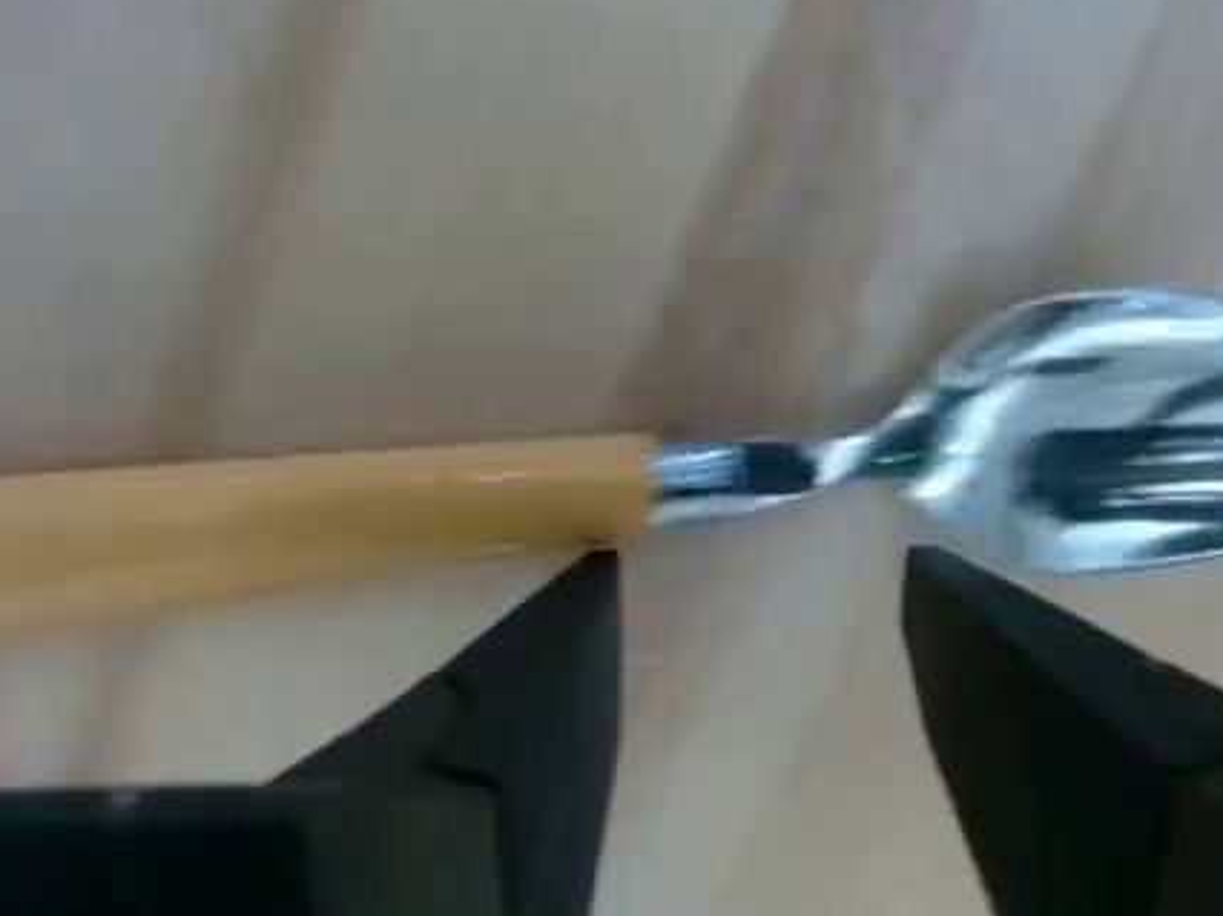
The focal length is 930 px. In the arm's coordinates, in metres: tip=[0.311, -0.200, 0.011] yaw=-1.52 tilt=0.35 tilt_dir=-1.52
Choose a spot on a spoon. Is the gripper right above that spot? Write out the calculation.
Spoon: pixel (1138, 426)
Going straight down, the gripper lands at: (734, 554)
Error right in the picture ≈ 0.046 m
Error up in the picture ≈ 0.017 m
Picture right, in the arm's axes = (cos(yaw), sin(yaw)) = (cos(-1.52), sin(-1.52)) = (0.051, -0.999)
Picture up, in the arm's axes = (-sin(yaw), cos(yaw)) = (0.999, 0.051)
Move = error right * picture right + error up * picture up = 0.046 * (0.051, -0.999) + 0.017 * (0.999, 0.051) = (0.019, -0.045) m
New position = tip + move = (0.311, -0.200) + (0.019, -0.045) = (0.330, -0.245) m
Distance to move = sqrt(0.019^2 + (-0.045)^2) = 0.049 m
Lined up (within 0.02 m)? 0.049 >= 0.02, so no
